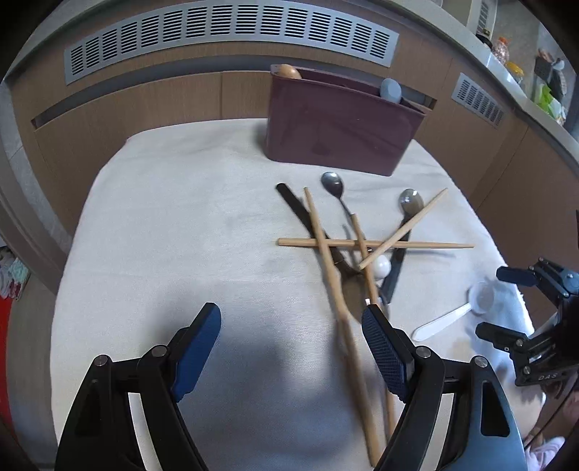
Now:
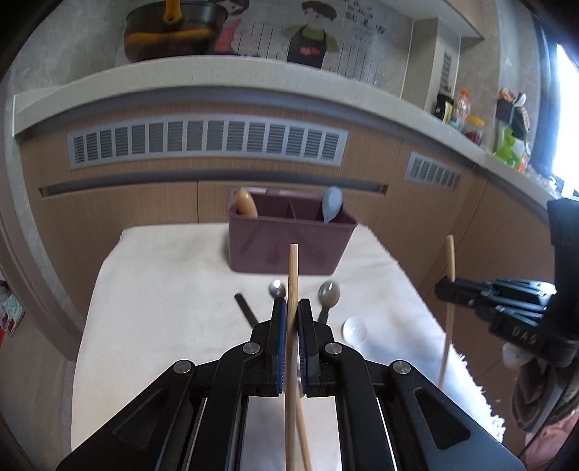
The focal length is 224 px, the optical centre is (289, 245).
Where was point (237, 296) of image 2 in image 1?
[280, 186]
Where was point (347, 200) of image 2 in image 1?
hidden
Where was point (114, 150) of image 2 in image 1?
[119, 49]
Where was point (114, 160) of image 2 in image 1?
[118, 59]
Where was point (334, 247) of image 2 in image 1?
[399, 138]
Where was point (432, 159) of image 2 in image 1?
[479, 86]
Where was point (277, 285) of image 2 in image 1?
[333, 175]
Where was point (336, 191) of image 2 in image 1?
[394, 82]
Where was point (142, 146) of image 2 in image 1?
[155, 37]
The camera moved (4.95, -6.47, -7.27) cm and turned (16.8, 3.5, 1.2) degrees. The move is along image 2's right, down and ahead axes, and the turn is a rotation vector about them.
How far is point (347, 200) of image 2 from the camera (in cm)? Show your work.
Match in image 1: hidden, so can't triangulate
Estimated depth ~ 50.3 cm
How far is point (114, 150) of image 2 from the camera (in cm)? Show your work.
Match in image 1: (119, 49)
Lens distortion: too large to triangulate
Estimated depth ~ 29.4 cm
